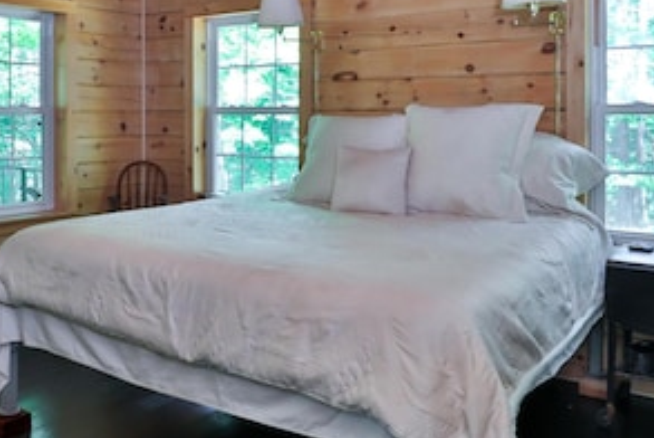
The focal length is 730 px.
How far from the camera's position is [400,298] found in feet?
6.23

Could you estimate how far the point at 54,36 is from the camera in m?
4.46

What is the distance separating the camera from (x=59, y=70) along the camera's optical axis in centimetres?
447

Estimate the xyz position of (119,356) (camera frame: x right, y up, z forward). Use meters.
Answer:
(-0.72, -0.47, 2.47)

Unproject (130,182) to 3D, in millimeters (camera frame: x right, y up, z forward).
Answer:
(-1396, 261, 5005)

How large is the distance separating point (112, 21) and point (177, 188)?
1248 mm

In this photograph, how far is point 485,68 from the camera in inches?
151

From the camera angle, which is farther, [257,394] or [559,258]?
[559,258]

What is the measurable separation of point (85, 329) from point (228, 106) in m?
2.58

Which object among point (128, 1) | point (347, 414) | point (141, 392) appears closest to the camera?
point (347, 414)

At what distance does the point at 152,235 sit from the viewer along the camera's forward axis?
2.55 meters

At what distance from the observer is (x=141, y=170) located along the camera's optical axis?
502cm

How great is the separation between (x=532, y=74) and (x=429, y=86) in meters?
0.52

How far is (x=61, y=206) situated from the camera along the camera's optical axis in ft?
14.8

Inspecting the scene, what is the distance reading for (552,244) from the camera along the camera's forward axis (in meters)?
2.74

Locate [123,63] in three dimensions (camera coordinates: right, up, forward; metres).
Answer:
(-1.44, 1.10, 4.93)

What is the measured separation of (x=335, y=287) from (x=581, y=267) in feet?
4.25

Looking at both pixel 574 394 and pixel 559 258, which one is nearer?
pixel 559 258

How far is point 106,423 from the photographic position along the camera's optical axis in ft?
9.73

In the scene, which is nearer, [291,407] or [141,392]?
[291,407]

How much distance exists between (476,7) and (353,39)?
72cm

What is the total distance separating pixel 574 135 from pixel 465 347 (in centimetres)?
214

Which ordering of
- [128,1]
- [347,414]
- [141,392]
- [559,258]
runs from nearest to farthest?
[347,414], [559,258], [141,392], [128,1]
